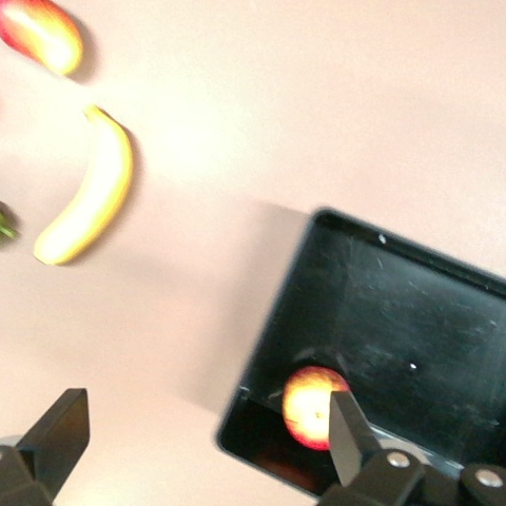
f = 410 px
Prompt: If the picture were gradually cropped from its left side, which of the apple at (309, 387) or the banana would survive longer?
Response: the apple

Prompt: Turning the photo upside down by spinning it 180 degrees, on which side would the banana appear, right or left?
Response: right

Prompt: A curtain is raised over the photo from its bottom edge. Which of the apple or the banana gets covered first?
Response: the apple

